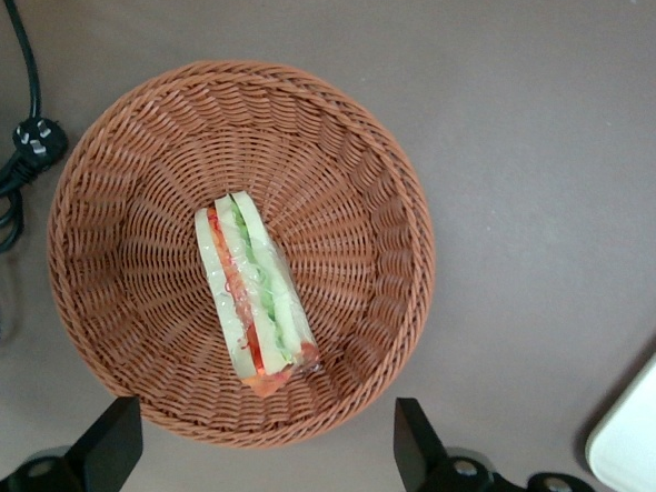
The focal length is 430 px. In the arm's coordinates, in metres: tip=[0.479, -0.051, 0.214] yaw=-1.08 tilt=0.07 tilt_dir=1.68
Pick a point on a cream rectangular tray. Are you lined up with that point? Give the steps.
Cream rectangular tray: at (627, 444)
Going straight down, the gripper lands at: (293, 328)
Error right in the picture ≈ 0.282 m
Error up in the picture ≈ -0.136 m
Picture right, in the arm's axes = (cos(yaw), sin(yaw)) = (cos(-1.08), sin(-1.08)) = (0.471, -0.882)
Picture up, in the arm's axes = (-sin(yaw), cos(yaw)) = (0.882, 0.471)
Move = error right · picture right + error up · picture up = 0.282 · (0.471, -0.882) + (-0.136) · (0.882, 0.471) = (0.013, -0.313) m
Target = tip + move = (0.479, -0.051) + (0.013, -0.313) = (0.492, -0.364) m
Distance to move = √(0.013² + (-0.313)²) = 0.313 m
Lined up (within 0.02 m)? 0.313 ≥ 0.02, so no
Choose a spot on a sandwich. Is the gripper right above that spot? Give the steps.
Sandwich: at (255, 300)
Going straight down, the gripper lands at: (293, 328)
Error right in the picture ≈ -0.025 m
Error up in the picture ≈ 0.015 m
Picture right, in the arm's axes = (cos(yaw), sin(yaw)) = (cos(-1.08), sin(-1.08)) = (0.471, -0.882)
Picture up, in the arm's axes = (-sin(yaw), cos(yaw)) = (0.882, 0.471)
Move = error right · picture right + error up · picture up = -0.025 · (0.471, -0.882) + 0.015 · (0.882, 0.471) = (0.001, 0.029) m
Target = tip + move = (0.479, -0.051) + (0.001, 0.029) = (0.480, -0.022) m
Distance to move = √(0.001² + 0.029²) = 0.029 m
Lined up (within 0.02 m)? 0.029 ≥ 0.02, so no
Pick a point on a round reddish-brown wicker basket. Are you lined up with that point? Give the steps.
Round reddish-brown wicker basket: at (390, 182)
Going straight down, the gripper lands at: (293, 328)
Error right in the picture ≈ 0.066 m
Error up in the picture ≈ 0.091 m
Picture right, in the arm's axes = (cos(yaw), sin(yaw)) = (cos(-1.08), sin(-1.08)) = (0.471, -0.882)
Picture up, in the arm's axes = (-sin(yaw), cos(yaw)) = (0.882, 0.471)
Move = error right · picture right + error up · picture up = 0.066 · (0.471, -0.882) + 0.091 · (0.882, 0.471) = (0.111, -0.015) m
Target = tip + move = (0.479, -0.051) + (0.111, -0.015) = (0.590, -0.066) m
Distance to move = √(0.111² + (-0.015)²) = 0.112 m
Lined up (within 0.02 m)? 0.112 ≥ 0.02, so no
